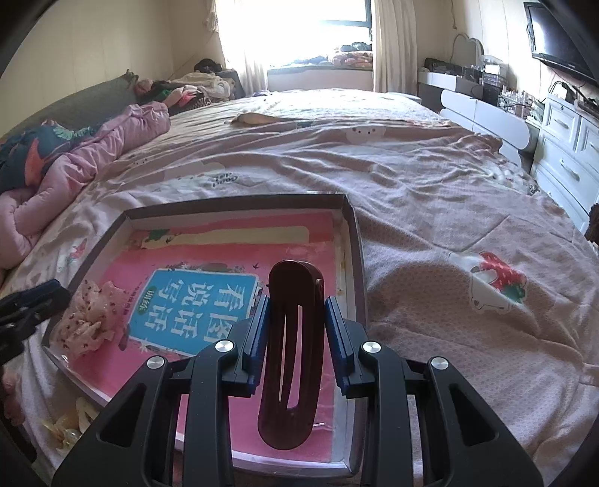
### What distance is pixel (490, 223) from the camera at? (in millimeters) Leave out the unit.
207

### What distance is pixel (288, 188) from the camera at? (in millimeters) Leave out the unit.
305

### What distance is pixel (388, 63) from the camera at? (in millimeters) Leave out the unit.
1700

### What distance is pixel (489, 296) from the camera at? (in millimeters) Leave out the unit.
140

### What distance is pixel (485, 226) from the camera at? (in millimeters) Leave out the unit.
206

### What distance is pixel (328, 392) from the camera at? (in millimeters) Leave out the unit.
126

